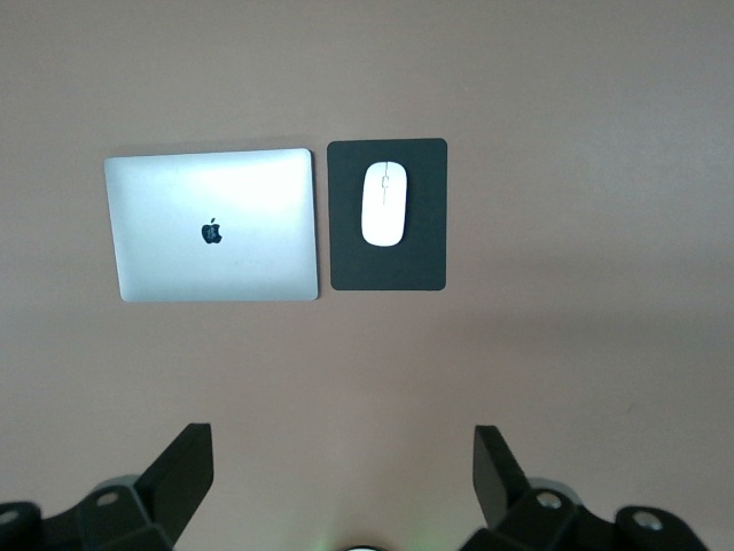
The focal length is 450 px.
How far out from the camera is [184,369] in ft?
2.241

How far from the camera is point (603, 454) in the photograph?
25.75 inches

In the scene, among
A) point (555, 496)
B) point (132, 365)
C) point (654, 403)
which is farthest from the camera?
point (132, 365)

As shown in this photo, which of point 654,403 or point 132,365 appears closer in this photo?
point 654,403

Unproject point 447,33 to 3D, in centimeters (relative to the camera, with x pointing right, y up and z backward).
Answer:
(10.0, 31.8, -57.0)

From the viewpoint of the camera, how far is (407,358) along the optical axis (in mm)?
652

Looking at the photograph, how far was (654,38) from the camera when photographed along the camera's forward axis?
552 mm

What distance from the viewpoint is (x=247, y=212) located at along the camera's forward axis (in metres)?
0.625

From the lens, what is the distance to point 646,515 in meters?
0.097

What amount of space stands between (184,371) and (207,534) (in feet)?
0.942

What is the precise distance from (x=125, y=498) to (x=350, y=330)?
0.548 metres

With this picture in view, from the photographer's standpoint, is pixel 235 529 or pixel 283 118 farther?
pixel 235 529

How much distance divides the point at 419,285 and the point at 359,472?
1.018ft

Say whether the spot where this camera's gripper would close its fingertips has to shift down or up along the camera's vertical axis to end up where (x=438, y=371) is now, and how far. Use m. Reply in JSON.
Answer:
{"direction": "down", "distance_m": 0.071}

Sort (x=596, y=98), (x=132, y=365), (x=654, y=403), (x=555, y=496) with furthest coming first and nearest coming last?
(x=132, y=365)
(x=654, y=403)
(x=596, y=98)
(x=555, y=496)

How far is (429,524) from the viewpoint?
69.7 centimetres

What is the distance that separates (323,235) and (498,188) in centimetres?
24.8

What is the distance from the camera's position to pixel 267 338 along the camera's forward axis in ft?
2.177

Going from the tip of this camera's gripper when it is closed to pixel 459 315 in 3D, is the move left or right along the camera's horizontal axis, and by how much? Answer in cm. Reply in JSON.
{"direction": "right", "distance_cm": 13.7}

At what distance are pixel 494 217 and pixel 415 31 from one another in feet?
0.865

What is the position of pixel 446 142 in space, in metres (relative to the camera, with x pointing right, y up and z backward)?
(0.102, 0.184, -0.594)

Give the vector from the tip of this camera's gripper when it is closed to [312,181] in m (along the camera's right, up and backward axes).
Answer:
(-0.070, 0.198, -0.447)

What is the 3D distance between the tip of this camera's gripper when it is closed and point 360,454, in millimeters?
560

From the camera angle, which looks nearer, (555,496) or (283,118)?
(555,496)

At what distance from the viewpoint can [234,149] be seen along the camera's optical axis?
2.026 ft

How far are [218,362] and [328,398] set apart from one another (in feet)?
0.581

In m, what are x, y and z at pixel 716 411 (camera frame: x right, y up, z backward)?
(0.493, -0.187, -0.629)
